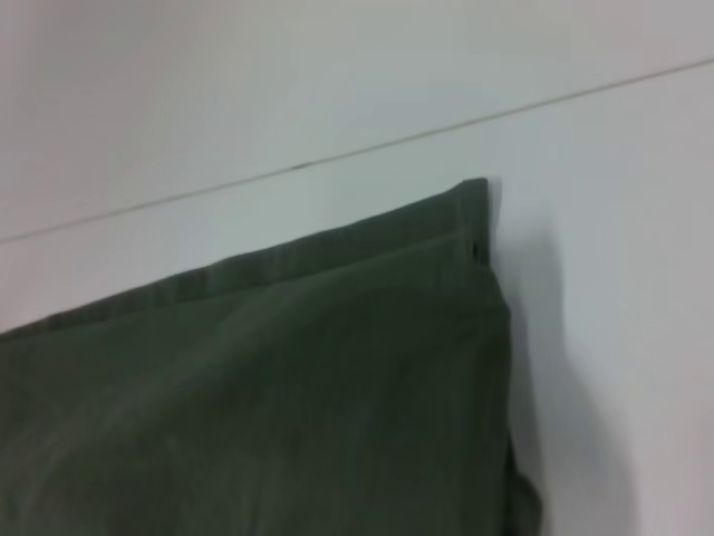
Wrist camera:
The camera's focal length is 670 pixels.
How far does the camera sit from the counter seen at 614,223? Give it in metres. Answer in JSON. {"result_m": 0.326}
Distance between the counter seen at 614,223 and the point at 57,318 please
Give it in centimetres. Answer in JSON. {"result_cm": 38.9}
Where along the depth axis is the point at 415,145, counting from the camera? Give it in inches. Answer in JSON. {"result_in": 16.5}
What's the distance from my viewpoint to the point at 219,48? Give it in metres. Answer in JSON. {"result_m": 0.595}
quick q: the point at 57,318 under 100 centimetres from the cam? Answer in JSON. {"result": true}
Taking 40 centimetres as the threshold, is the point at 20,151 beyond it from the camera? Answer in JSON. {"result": true}
